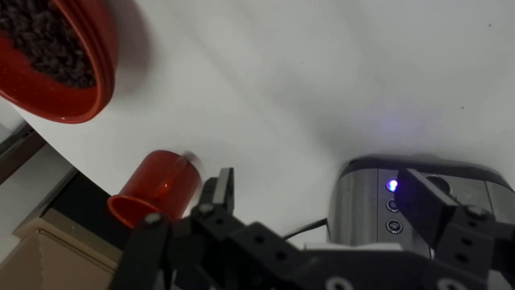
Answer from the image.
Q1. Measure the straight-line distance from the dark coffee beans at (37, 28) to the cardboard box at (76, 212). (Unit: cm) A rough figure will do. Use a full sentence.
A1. In the real scene, the dark coffee beans at (37, 28) and the cardboard box at (76, 212) are separated by 70 cm, point to point.

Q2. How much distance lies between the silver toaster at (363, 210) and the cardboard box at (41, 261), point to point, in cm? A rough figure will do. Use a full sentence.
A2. The distance of the silver toaster at (363, 210) from the cardboard box at (41, 261) is about 89 cm.

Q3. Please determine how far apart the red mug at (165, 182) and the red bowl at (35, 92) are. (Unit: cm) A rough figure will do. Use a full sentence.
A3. Measured in 3D, the distance from the red mug at (165, 182) to the red bowl at (35, 92) is 16 cm.

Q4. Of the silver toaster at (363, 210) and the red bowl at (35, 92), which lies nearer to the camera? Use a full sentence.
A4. In this photo, of the silver toaster at (363, 210) and the red bowl at (35, 92), the one closer to the camera is the silver toaster.

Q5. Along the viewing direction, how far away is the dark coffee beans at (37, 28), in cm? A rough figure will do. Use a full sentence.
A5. The z-distance from the camera to the dark coffee beans at (37, 28) is 26 cm.

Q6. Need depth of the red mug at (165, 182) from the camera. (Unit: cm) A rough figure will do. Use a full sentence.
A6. The distance between the camera and the red mug at (165, 182) comes out to 35 cm.

